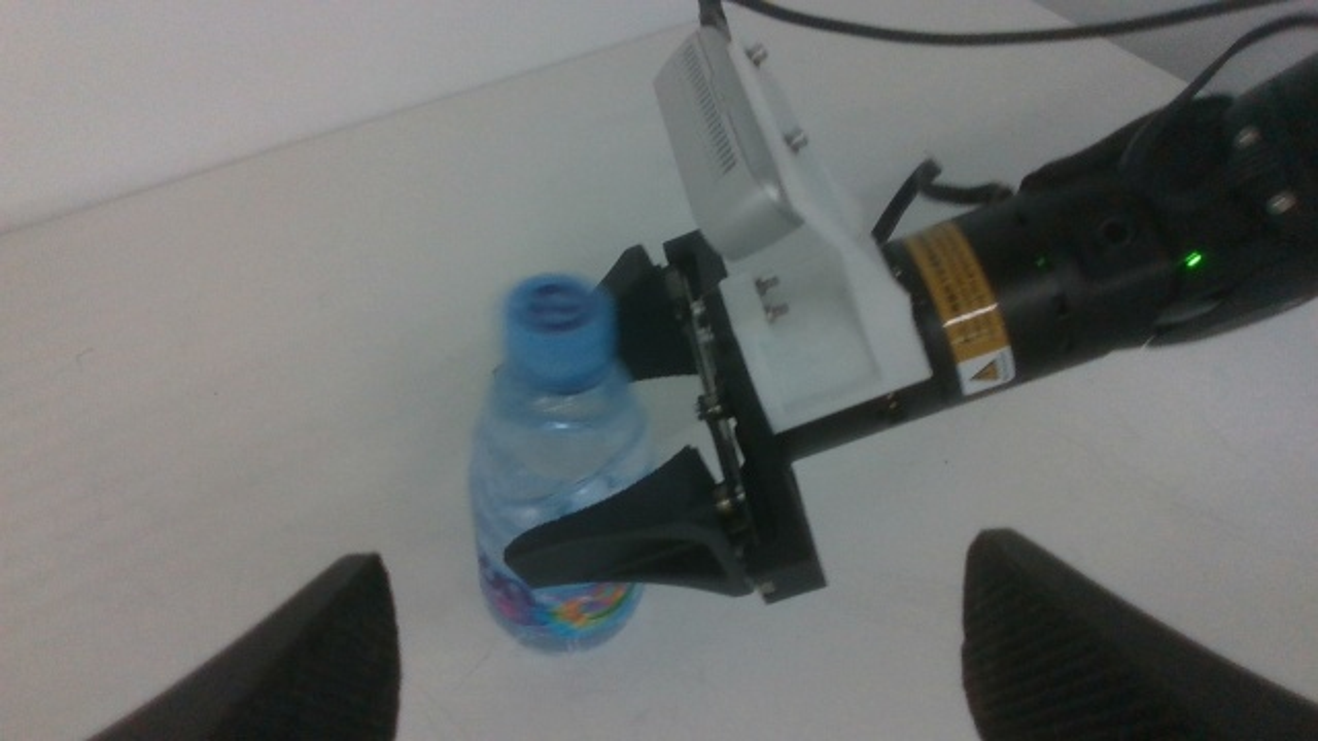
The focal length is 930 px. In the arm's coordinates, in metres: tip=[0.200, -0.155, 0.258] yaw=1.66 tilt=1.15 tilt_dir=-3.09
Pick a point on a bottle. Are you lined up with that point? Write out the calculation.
Bottle: pixel (552, 505)
Where the gripper would land if lowered straight down: below the picture
Offset right in the picture ≈ -0.027 m
Offset up in the picture ≈ 0.109 m
Picture right, in the arm's axes = (cos(yaw), sin(yaw)) = (cos(1.66), sin(1.66)) = (-0.089, 0.996)
Picture up, in the arm's axes = (-sin(yaw), cos(yaw)) = (-0.996, -0.089)
Move = offset right * picture right + offset up * picture up = -0.027 * (-0.089, 0.996) + 0.109 * (-0.996, -0.089) = (-0.106, -0.037) m
Target = tip + move = (0.200, -0.155) + (-0.106, -0.037) = (0.094, -0.192) m
Length of the move = sqrt((-0.106)^2 + (-0.037)^2) = 0.112 m
Lined up (within 0.02 m)? 0.112 >= 0.02, so no
